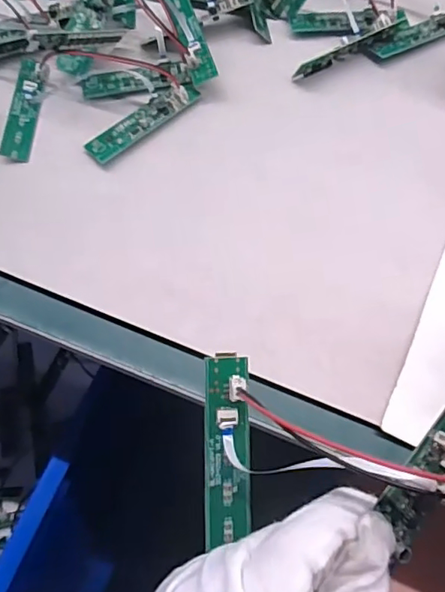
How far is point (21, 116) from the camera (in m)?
0.34
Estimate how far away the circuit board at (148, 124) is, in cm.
34.2
